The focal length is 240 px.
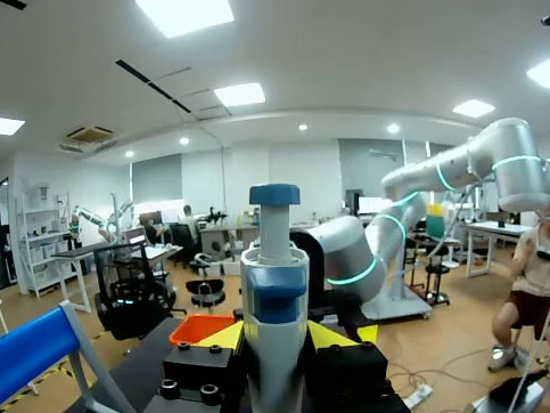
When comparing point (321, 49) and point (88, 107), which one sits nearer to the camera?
point (321, 49)

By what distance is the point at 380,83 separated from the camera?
8.803ft

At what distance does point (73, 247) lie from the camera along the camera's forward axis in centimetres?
349.5

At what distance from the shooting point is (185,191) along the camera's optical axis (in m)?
5.560

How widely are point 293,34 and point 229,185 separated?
4.047 m

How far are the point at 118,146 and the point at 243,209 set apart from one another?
2992mm

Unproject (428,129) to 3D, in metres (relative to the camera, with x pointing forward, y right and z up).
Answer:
(4.077, 3.135, 1.668)

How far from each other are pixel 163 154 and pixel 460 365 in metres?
6.395

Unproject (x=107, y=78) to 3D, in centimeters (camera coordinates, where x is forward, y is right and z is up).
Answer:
(180.3, -170.9, 139.6)

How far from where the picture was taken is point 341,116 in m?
3.809

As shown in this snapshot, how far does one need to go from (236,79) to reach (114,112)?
1.766 meters

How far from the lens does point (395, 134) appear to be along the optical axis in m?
4.705

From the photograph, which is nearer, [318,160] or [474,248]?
[474,248]

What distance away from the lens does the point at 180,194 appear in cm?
556.9

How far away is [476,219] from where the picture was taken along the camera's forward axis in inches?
133.40

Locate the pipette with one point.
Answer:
(275, 325)

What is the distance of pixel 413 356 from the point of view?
4.350 feet

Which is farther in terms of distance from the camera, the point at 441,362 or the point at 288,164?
the point at 288,164
